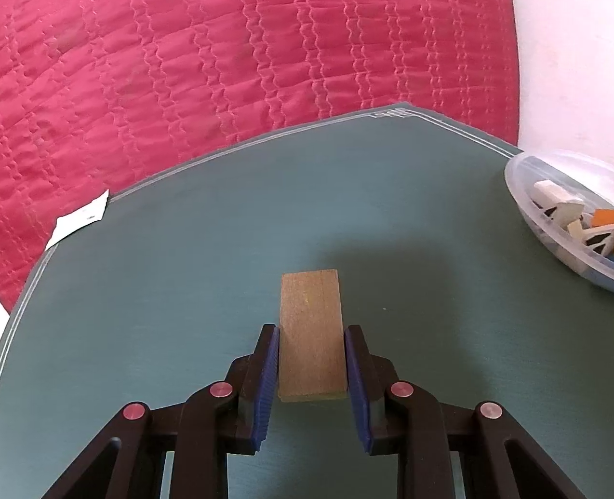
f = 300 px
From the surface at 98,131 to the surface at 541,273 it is 69cm.
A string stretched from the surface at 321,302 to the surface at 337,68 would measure 57cm.
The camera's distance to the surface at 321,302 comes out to 13cm.
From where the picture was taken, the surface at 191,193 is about 39cm away.
